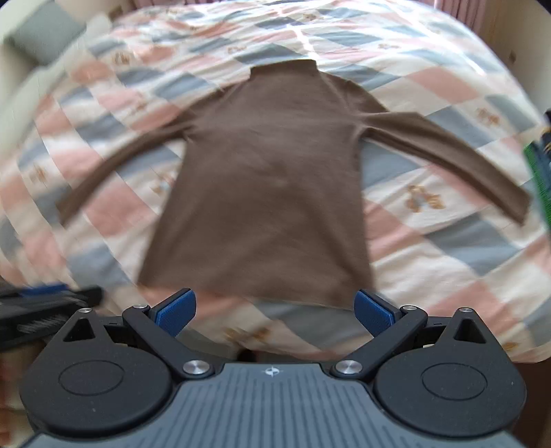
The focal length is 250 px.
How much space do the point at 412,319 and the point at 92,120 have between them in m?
0.929

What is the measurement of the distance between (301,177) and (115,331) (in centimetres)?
39.1

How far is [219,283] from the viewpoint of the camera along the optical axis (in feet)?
1.275

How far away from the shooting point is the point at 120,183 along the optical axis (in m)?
0.500

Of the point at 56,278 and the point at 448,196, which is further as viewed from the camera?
the point at 56,278

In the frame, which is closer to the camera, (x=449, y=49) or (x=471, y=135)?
(x=471, y=135)

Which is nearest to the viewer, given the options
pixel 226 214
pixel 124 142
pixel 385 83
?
pixel 226 214

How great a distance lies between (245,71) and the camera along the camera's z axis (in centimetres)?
63.2

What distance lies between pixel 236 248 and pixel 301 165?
0.180 meters

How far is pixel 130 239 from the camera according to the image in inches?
17.92

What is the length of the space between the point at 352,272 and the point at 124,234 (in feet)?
1.416

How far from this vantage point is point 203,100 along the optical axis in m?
0.588

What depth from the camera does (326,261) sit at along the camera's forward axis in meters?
0.375

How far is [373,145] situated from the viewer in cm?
45.0

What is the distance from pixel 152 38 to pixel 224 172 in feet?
2.962

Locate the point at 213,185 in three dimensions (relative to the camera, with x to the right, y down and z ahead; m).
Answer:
(-0.107, -0.088, 0.456)

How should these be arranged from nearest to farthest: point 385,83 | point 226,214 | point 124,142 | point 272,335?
1. point 272,335
2. point 226,214
3. point 385,83
4. point 124,142

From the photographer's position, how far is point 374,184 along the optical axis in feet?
1.366

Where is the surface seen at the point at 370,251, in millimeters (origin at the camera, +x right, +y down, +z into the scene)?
(149, 25, 375)

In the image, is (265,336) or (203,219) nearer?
(265,336)

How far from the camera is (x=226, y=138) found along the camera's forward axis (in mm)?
504

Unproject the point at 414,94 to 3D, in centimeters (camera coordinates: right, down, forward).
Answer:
(34.0, -33.4, 48.5)

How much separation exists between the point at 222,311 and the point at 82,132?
734 mm
